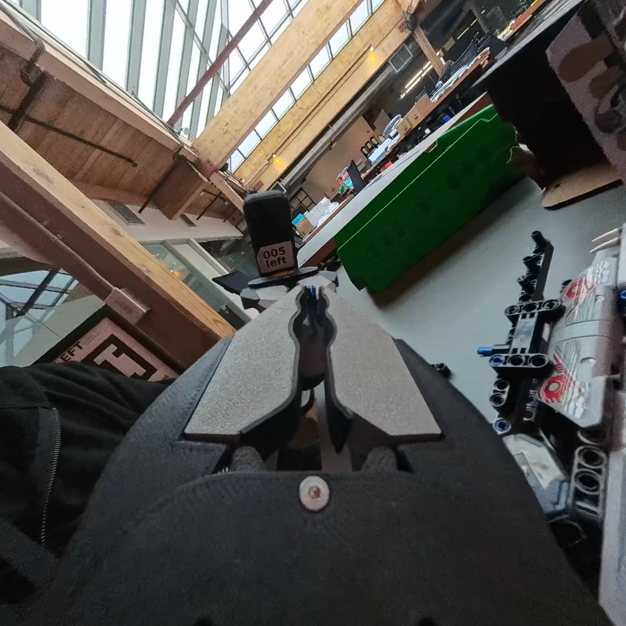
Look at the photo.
Q: Give the 3D distance separating the spot at pixel <404, 514> and the spot at pixel <550, 172>. Answer in centimetres.
A: 42.2
Q: Give the 3D distance separating the spot at pixel <143, 138> and the spot at pixel <333, 357>. Answer in centimetres.
A: 528.5
Q: Give the 3D distance separating the spot at pixel <49, 151> and the spot at pixel <143, 85>. Answer in centimetres.
A: 224.1
Q: Which one is farther, camera-wise: the spot at pixel <49, 151> or the spot at pixel <143, 85>?
A: spot at pixel <143, 85>
Q: please estimate depth for the spot at pixel <550, 172>
Answer in centimetres.
A: 30.9
Q: Am I right that the spot at pixel <143, 138> is closer to the camera than the spot at pixel <404, 514>, or not? True or false?
A: False
Q: depth from camera for the spot at pixel <333, 357>
Answer in centimetres.
A: 8.7
Q: Find the distance between the spot at pixel <85, 266> and the camera. Answer in centimetres.
A: 85.5
